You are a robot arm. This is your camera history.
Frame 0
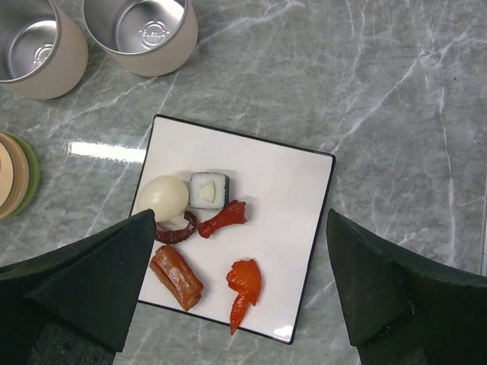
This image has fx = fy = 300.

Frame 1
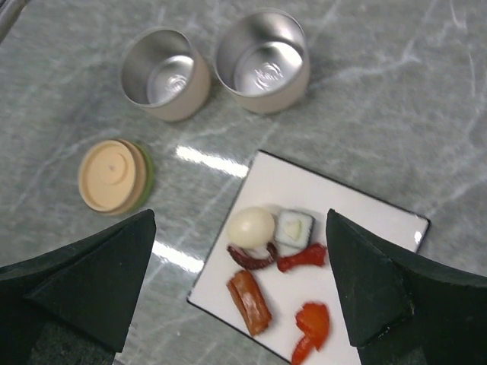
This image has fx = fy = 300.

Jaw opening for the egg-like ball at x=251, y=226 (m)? 0.057
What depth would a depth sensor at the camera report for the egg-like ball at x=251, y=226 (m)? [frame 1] 0.345
